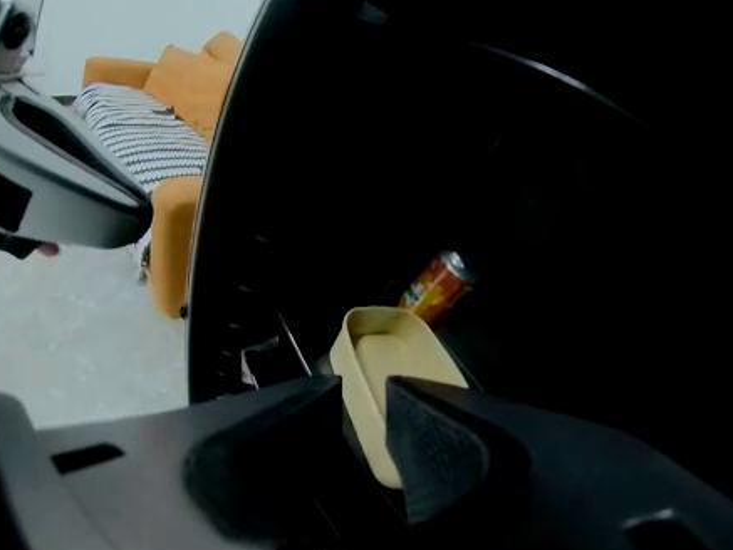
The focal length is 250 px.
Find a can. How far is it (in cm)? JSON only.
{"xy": [448, 279], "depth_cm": 28.1}
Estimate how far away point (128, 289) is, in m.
0.68
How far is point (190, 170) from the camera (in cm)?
73.9
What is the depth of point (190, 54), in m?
0.99
